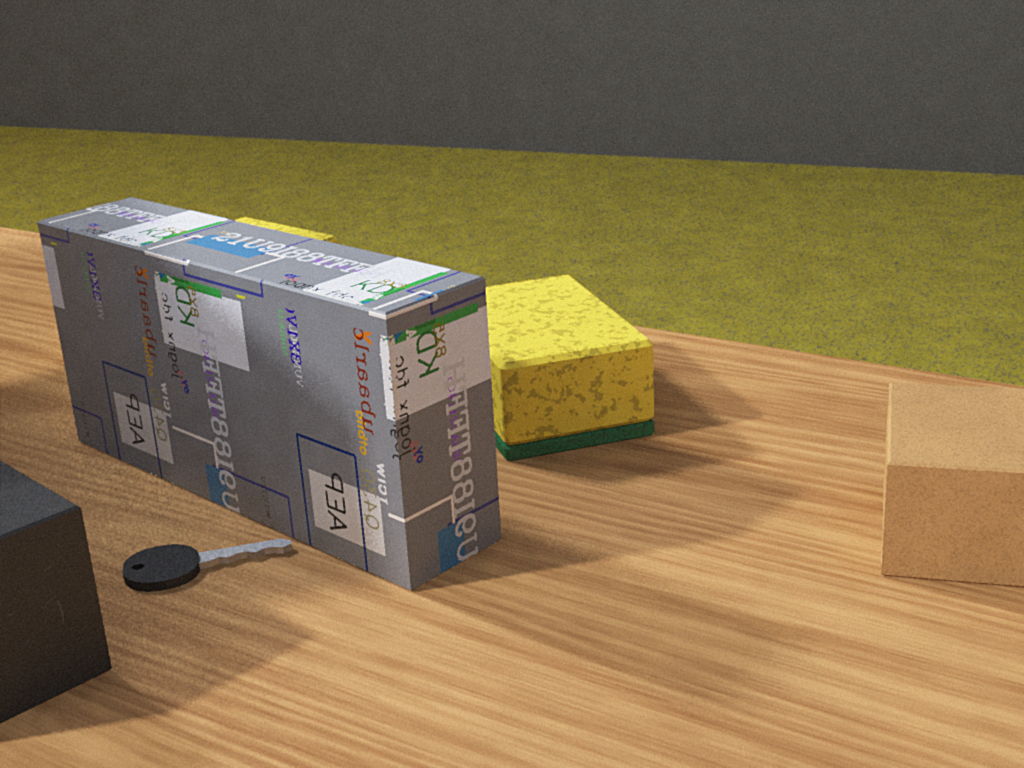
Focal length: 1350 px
* **the spot at (1004, 759) range from camera (centimeters):** 32.5
* **lens-to-key at (186, 563) distance (centimeters):** 42.9
* **the box at (284, 379)–the key at (186, 563) distance (centimeters):** 6.7
